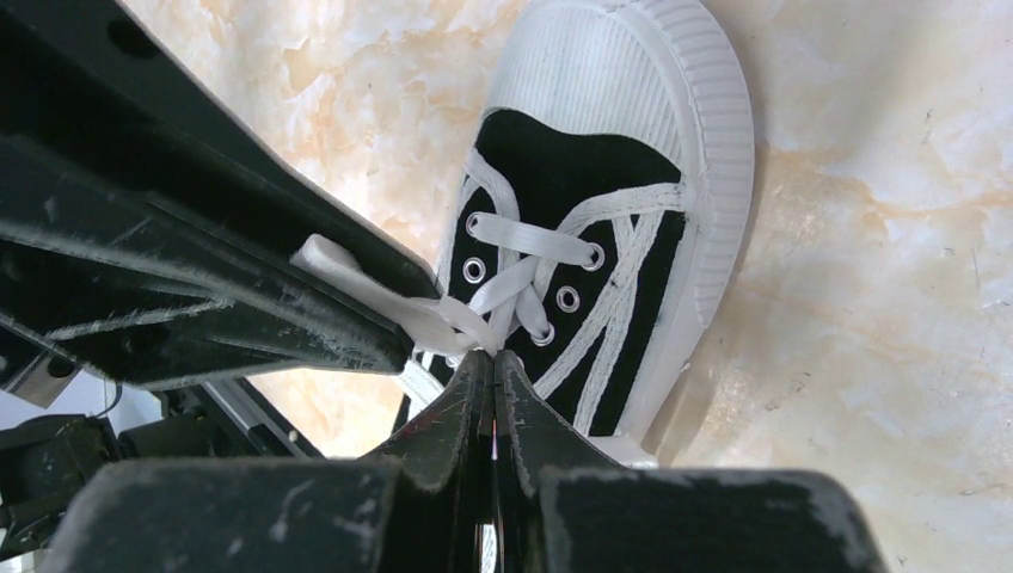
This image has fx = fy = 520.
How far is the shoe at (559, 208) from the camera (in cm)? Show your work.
True size ~ 9.4 cm
Edge pixels: (465, 171), (729, 275)
Size in pixels = sqrt((729 - 465)**2 + (275 - 171)**2) = 284 px
Depth = focal length * true size / size in pixels = 520 * 9.4 / 284 = 17.2 cm
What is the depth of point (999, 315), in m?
0.134
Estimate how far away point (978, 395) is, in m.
0.138
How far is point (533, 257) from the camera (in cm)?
17.0
